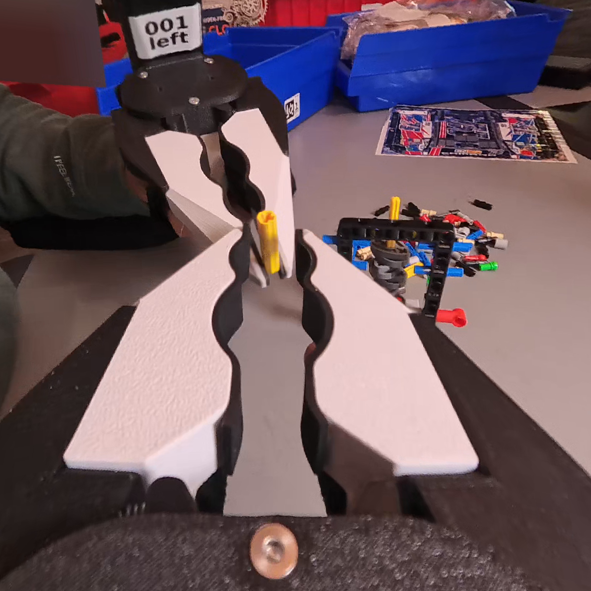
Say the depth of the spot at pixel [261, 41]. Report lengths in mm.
Roughly 621 mm from the viewpoint.
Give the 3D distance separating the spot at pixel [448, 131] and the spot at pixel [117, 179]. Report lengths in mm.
Somewhere around 404 mm.
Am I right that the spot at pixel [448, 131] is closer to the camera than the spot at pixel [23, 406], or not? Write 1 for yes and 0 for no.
0
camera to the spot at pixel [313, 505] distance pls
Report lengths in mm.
Looks like 192 mm.
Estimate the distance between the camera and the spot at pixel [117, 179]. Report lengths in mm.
Maybe 307 mm.
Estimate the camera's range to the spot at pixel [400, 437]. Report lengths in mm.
70 mm or so.
